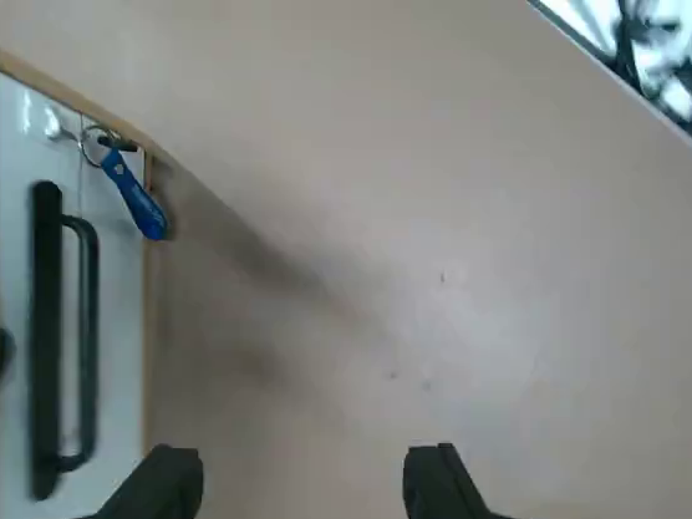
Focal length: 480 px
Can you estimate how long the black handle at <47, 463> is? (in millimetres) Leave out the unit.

169

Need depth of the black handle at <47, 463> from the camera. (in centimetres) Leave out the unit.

31.5

